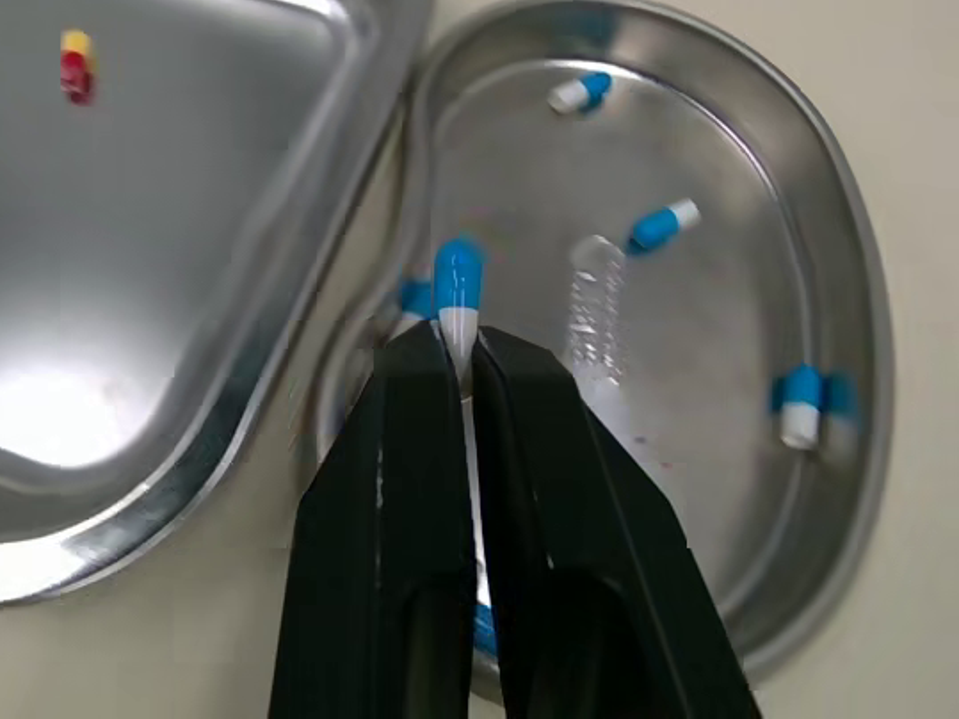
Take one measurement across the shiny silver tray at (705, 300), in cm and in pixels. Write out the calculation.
Real size: about 15.2 cm
Edges: (470, 20), (876, 504)
Size in the image = sqrt((876 - 470)^2 + (504 - 20)^2) = 632 px
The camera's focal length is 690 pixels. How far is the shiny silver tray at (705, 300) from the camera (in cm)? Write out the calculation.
Depth = focal length * real size / size in the image = 690 * 15.2 / 632 = 16.6 cm
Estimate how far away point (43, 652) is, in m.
0.135
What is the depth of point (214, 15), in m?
0.222
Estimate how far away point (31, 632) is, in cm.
13.6
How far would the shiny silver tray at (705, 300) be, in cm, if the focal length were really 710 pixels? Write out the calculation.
Depth = focal length * real size / size in the image = 710 * 15.2 / 632 = 17.1 cm
